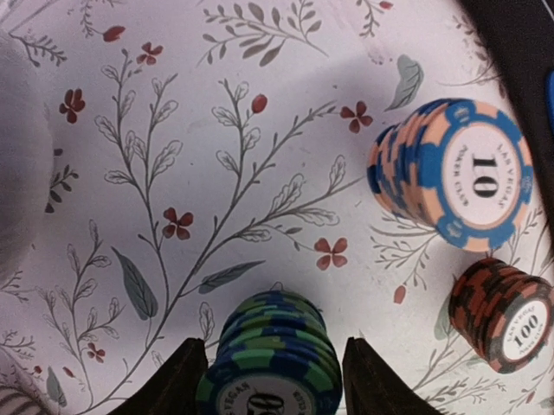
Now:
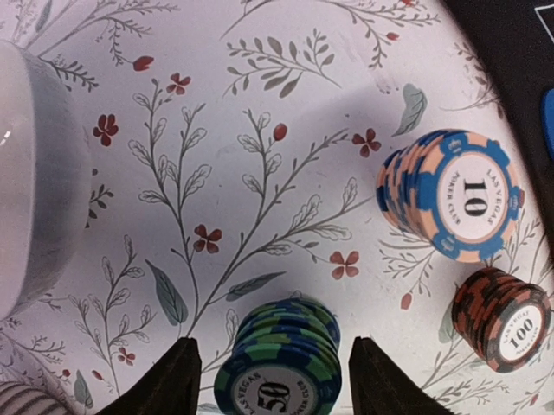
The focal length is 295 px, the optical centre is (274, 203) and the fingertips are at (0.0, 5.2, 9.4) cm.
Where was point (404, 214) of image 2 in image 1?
[401, 195]
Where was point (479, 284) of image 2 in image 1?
[480, 276]
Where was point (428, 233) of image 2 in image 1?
[432, 215]
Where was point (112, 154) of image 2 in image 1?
[78, 131]
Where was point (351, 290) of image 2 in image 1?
[338, 281]
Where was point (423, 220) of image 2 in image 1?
[426, 200]
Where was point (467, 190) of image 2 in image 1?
[476, 167]
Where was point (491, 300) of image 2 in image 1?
[494, 294]
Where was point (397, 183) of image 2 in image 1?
[393, 159]
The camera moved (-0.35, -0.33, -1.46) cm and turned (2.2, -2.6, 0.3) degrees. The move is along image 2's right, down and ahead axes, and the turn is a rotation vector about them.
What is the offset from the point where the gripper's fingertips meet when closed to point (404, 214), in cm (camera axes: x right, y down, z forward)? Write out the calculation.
In image 1: (401, 195)
Lens distortion: too large to triangulate
Estimated depth ≈ 9.2 cm
Right of the camera ≈ 4.3 cm
Down from the camera ≈ 0.4 cm
From the fingertips = (right, down, depth) - fingertips = (4.3, 0.4, 9.2) - (0.0, 5.2, 9.4) = (4.3, -4.8, -0.2) cm
Would closing now pinch that exact spot? no
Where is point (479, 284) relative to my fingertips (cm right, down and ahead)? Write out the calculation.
In image 1: (480, 276)
Lens distortion: too large to triangulate
Estimated depth ≈ 11.0 cm
Right of the camera ≈ 9.5 cm
Down from the camera ≈ 3.8 cm
From the fingertips = (right, down, depth) - fingertips = (9.5, 3.8, 11.0) - (0.0, 5.2, 9.4) = (9.5, -1.4, 1.6) cm
Would closing now pinch that exact spot? no
